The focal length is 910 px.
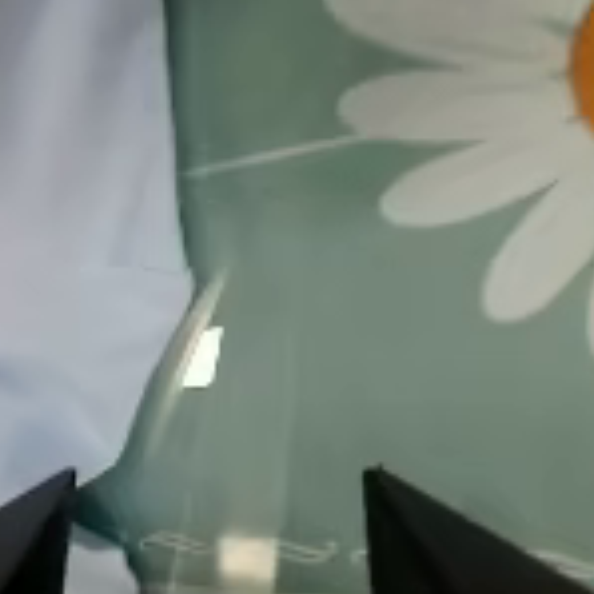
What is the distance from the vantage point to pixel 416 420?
20.7 centimetres

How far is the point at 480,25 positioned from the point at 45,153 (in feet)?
0.312

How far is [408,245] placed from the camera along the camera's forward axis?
184 millimetres

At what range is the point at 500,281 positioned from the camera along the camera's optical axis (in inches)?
7.26

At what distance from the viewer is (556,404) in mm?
195

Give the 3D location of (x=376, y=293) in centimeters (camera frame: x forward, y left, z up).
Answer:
(19.2, -1.6, 0.1)

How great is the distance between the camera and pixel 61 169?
199mm

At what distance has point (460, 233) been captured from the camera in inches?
7.12

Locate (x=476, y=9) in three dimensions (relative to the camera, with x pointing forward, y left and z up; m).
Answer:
(0.162, -0.031, 0.049)

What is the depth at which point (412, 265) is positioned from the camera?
18.7 cm

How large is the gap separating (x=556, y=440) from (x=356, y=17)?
9.6 cm

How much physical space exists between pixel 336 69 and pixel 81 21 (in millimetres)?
55

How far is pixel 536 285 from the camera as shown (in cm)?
18.3

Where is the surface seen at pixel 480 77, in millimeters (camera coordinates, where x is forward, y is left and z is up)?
(168, -33, 39)

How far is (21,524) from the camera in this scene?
15.6 centimetres

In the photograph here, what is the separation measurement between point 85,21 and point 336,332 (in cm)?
8.4

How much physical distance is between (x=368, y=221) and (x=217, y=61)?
44 mm

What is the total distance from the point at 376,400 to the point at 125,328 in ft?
0.201
